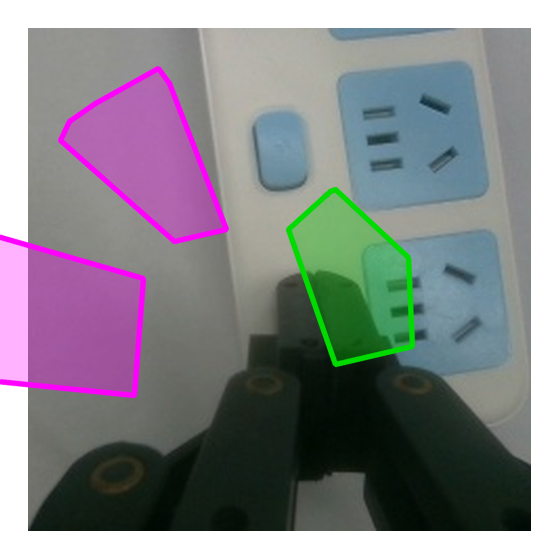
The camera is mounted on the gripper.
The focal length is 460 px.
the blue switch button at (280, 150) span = 1.9 centimetres
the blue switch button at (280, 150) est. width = 1.1 centimetres
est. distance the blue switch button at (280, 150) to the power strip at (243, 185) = 1.2 centimetres
